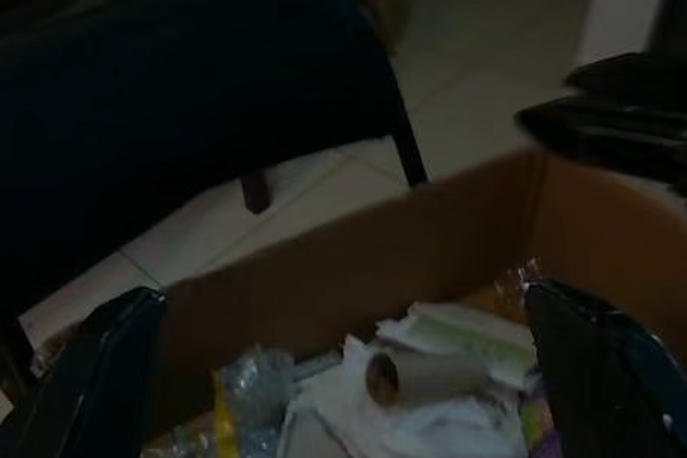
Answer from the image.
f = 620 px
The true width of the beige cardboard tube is 3.5 cm.
